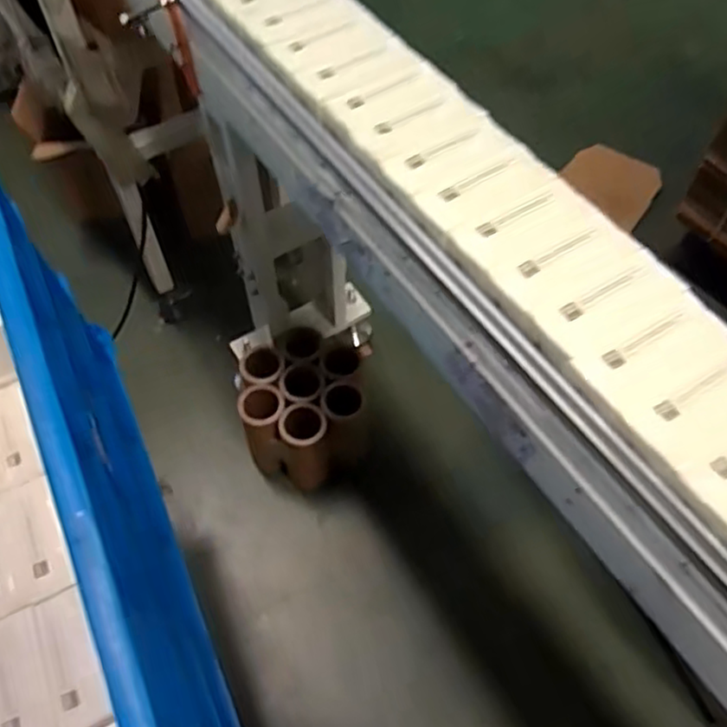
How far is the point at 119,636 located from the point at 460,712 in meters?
1.233

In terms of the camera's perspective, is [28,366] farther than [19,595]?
No

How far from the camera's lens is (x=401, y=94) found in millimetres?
755

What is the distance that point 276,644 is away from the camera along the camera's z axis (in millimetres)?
1428

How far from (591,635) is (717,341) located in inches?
43.49

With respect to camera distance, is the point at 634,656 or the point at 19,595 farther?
the point at 634,656

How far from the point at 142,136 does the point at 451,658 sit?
133.0cm

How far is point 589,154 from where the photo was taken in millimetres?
2204

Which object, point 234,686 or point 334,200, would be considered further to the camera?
point 234,686

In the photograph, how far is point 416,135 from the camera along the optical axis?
0.713 metres

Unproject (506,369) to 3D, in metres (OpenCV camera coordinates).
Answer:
(0.140, 0.006, 0.661)

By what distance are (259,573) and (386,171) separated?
107.1 cm

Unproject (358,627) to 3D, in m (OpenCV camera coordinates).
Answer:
(-0.010, 0.569, 1.457)

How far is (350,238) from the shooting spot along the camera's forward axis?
0.797 meters

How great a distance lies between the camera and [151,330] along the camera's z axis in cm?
184.9

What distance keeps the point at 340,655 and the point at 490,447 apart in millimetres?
586

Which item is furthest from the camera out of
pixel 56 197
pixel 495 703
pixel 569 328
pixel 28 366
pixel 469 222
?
pixel 56 197

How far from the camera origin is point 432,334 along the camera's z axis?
0.730 m

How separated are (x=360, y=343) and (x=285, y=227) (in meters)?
0.564

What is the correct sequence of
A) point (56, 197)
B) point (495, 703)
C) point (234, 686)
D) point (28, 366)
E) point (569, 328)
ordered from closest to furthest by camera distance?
point (28, 366), point (569, 328), point (234, 686), point (495, 703), point (56, 197)

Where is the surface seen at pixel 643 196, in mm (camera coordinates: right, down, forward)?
(867, -516, 2090)

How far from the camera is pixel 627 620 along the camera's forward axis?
1.436 meters

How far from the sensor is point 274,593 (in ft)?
4.852
